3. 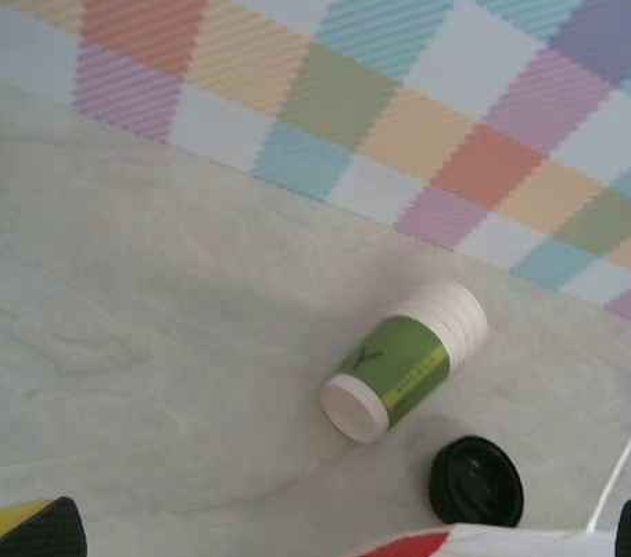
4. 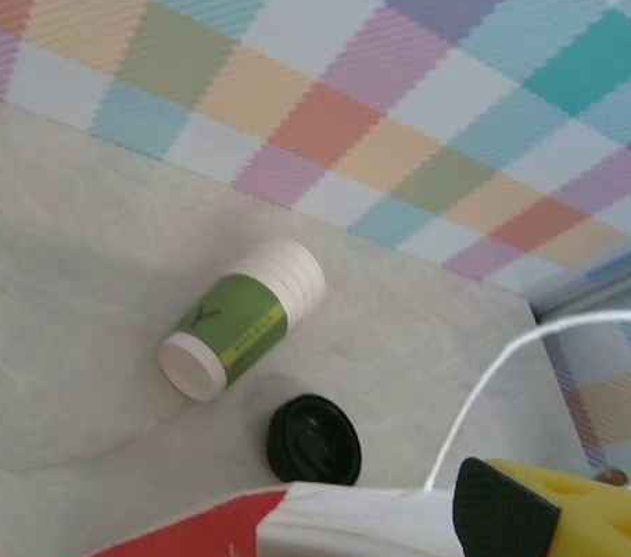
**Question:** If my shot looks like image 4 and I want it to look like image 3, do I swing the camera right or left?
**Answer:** left

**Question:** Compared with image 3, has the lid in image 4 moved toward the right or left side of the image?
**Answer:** left

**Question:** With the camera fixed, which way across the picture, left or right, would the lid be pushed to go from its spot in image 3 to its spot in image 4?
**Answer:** left

